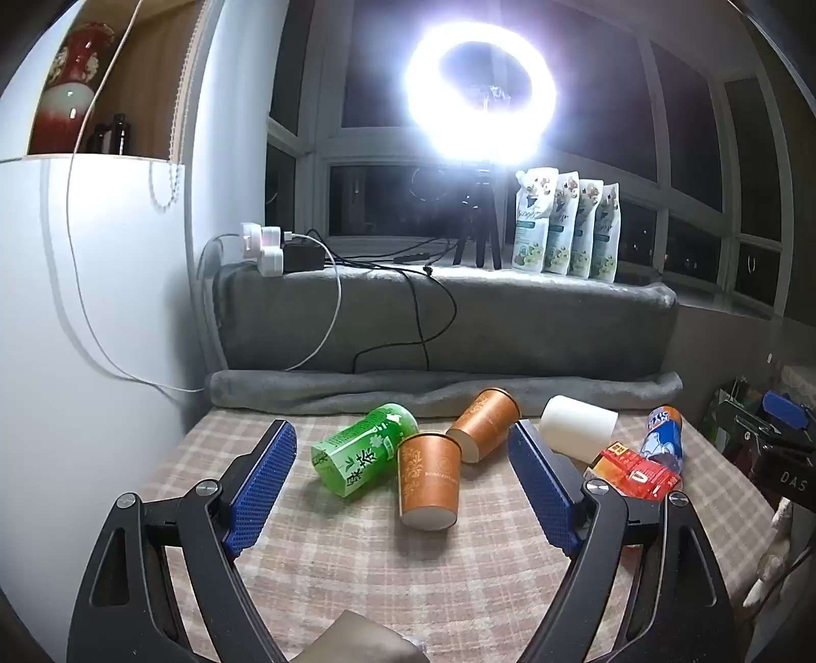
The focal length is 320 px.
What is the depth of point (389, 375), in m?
0.470
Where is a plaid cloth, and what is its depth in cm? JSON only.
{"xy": [474, 588], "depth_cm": 20.1}
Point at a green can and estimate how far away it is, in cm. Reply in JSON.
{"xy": [352, 457], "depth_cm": 29.5}
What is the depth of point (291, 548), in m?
0.233
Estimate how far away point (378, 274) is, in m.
0.440
